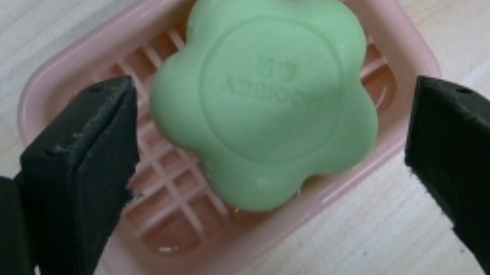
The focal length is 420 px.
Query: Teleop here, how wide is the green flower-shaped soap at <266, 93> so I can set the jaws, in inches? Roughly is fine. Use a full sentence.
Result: To fit around the green flower-shaped soap at <266, 93>, the fingers should spread 2 in.
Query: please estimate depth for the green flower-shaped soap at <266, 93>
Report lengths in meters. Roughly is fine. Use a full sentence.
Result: Relative to the camera, the green flower-shaped soap at <266, 93> sits at a depth of 0.11 m.
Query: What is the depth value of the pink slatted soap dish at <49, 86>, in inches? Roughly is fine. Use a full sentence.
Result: The camera is separated from the pink slatted soap dish at <49, 86> by 5 in.
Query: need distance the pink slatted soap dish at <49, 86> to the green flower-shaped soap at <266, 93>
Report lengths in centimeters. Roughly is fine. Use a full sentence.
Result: A string stretched from the pink slatted soap dish at <49, 86> to the green flower-shaped soap at <266, 93> would measure 7 cm.
